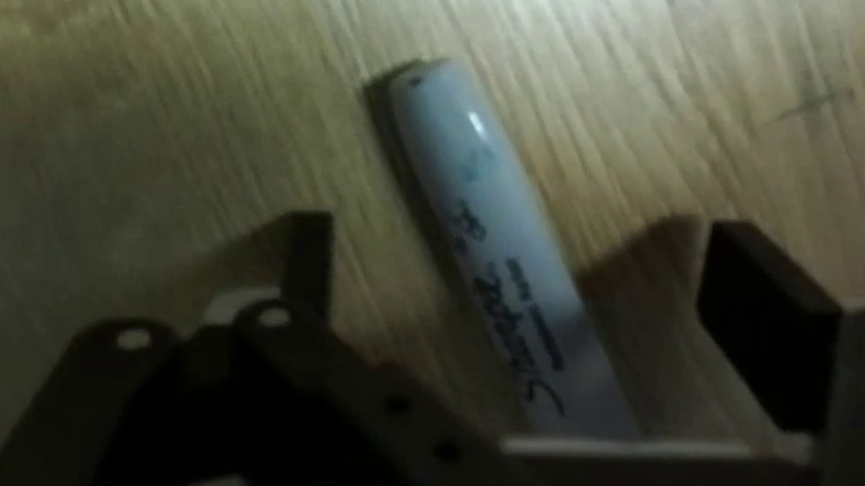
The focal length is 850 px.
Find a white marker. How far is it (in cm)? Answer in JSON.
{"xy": [462, 155], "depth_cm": 15.9}
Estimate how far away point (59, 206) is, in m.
0.169
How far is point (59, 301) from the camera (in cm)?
17.3
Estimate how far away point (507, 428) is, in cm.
18.7
